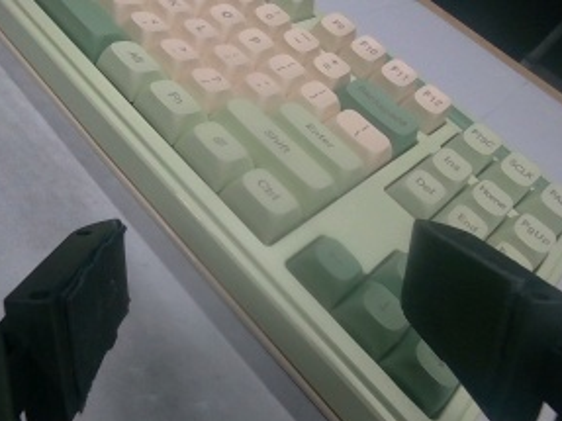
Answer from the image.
**Question:** Quick check: the Ctrl key at (257, 196) wider than 1 cm?
**Answer:** Yes.

**Question:** What's the distance from my viewpoint to the Ctrl key at (257, 196) in centimetres? No need to be exact. Leave out the unit.
**Answer:** 13

**Question:** camera to the keyboard distance pls
In centimetres, please. No need to be exact. Leave out the unit.
**Answer:** 15

